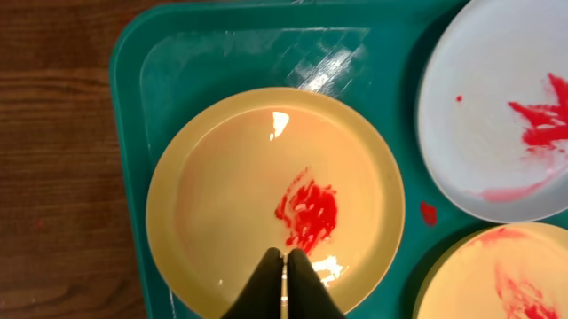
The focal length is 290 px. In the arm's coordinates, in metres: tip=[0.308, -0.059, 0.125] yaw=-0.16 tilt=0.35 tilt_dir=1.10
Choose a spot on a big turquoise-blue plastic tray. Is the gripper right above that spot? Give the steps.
Big turquoise-blue plastic tray: at (201, 51)
Going straight down, the gripper lands at: (265, 184)
Gap right in the image ≈ -0.046 m
Gap up in the image ≈ 0.097 m
Image right, in the arm's axes = (cos(yaw), sin(yaw)) = (cos(-0.16), sin(-0.16)) = (0.987, -0.159)
Image up, in the arm's axes = (-sin(yaw), cos(yaw)) = (0.159, 0.987)
Move = gap right * image right + gap up * image up = -0.046 * (0.987, -0.159) + 0.097 * (0.159, 0.987) = (-0.030, 0.103) m
New position = tip + move = (0.308, -0.059) + (-0.030, 0.103) = (0.278, 0.044) m
Distance to move = sqrt((-0.030)^2 + 0.103^2) = 0.107 m
Lined up (within 0.02 m)? 0.107 >= 0.02, so no
